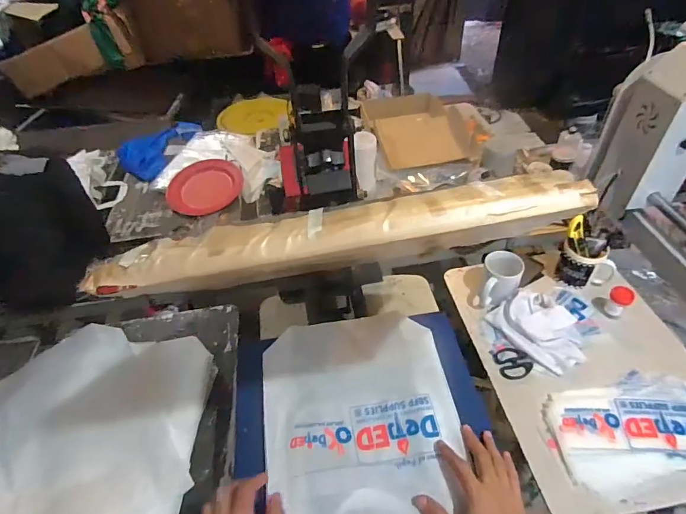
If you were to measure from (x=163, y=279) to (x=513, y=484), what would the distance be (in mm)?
514

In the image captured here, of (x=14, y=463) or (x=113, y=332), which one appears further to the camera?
(x=113, y=332)

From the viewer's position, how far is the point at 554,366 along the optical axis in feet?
2.651

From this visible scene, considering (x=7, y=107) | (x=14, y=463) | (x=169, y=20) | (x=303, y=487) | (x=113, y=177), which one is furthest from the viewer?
(x=169, y=20)

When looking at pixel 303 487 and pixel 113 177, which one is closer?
pixel 303 487

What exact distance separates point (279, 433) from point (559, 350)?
0.574 metres

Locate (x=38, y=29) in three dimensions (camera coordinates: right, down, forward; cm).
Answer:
(-140.9, -105.3, 193.0)

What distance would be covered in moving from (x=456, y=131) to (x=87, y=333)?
1.110 m

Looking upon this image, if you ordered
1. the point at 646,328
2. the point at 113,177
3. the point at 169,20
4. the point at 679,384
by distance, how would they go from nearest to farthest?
the point at 679,384 < the point at 646,328 < the point at 113,177 < the point at 169,20

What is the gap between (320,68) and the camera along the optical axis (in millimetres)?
2449

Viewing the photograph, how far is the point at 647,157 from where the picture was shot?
1.078m

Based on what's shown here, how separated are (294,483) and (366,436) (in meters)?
0.120

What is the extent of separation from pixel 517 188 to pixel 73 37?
2220mm

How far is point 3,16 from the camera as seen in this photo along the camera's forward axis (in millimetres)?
1837

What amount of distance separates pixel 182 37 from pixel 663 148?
7.238ft

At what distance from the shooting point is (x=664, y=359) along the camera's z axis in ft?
2.690

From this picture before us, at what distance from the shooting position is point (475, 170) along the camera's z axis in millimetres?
1243

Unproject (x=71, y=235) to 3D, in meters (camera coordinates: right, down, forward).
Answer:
(-0.662, -0.053, 1.018)

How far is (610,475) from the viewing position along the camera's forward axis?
68.0cm

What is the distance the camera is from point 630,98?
3.598 feet

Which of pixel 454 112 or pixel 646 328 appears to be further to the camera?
pixel 454 112

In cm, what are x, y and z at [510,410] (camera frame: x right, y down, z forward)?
(30.8, 28.1, 76.6)

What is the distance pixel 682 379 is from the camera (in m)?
0.783
